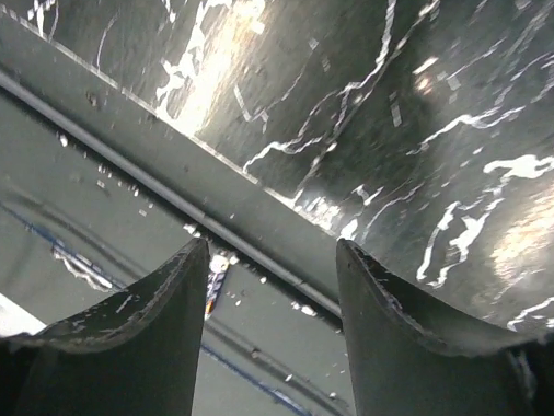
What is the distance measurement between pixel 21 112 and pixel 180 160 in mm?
95

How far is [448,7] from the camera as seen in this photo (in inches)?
6.95

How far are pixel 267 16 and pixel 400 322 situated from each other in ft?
0.525

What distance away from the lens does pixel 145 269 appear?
0.251 m

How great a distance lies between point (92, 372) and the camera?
5.5 cm

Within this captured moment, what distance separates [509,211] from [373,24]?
10.6 centimetres

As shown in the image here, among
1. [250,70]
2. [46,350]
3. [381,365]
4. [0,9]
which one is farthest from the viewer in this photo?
[0,9]

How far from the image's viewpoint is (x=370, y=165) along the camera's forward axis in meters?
0.205

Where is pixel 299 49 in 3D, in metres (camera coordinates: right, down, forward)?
(0.010, -0.073, 0.195)

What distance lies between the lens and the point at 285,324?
242 mm

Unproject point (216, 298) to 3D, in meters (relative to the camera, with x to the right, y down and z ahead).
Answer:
(-0.035, 0.051, 0.246)

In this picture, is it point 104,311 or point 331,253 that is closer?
point 104,311

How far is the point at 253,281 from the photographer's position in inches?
9.35

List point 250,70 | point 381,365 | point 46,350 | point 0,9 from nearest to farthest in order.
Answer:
point 46,350 < point 381,365 < point 250,70 < point 0,9

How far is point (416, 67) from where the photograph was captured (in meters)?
0.186

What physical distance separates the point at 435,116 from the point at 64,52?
0.190m

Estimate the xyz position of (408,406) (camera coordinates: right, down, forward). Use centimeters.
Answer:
(2.2, 3.3, 7.1)

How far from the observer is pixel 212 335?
254 mm

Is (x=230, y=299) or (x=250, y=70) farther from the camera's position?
(x=230, y=299)

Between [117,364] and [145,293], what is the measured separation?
33mm

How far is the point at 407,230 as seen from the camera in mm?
211

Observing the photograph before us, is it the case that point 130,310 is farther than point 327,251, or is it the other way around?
point 327,251

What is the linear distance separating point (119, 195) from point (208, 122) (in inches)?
2.70
